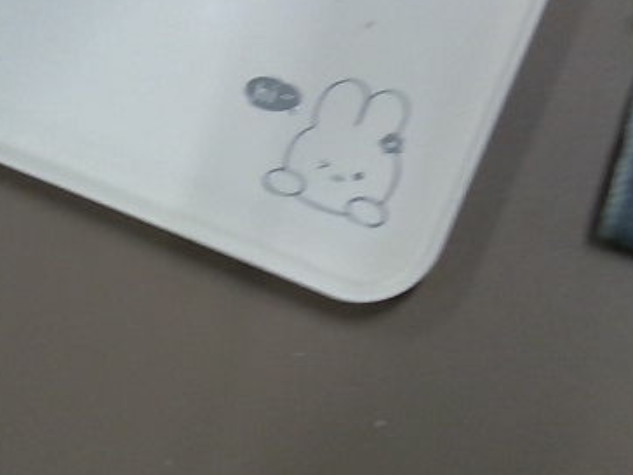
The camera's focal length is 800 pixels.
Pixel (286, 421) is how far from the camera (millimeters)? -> It's 343 millimeters away.
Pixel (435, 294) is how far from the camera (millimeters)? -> It's 346 millimeters away.
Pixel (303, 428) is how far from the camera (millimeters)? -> It's 341 millimeters away.
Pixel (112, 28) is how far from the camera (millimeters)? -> It's 409 millimeters away.
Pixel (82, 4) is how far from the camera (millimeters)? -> It's 417 millimeters away.
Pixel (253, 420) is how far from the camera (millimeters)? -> It's 345 millimeters away.
